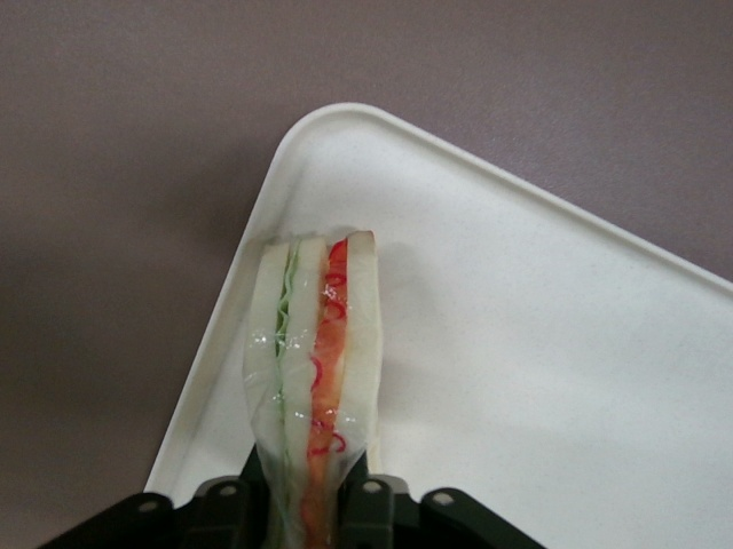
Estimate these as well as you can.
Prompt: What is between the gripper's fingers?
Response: A sandwich in clear plastic wrapping is between the gripper's fingers.

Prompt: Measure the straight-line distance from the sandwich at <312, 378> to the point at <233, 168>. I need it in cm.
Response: roughly 11.3 cm

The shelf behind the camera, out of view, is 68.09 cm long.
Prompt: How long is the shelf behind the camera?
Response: 68.09 cm

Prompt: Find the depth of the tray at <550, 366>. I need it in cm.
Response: roughly 21.0 cm

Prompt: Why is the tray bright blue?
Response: The tray isn't blue; it is an off-white or cream colour.

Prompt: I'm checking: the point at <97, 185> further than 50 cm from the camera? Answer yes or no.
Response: no

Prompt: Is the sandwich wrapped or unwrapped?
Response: Wrapped in clear plastic

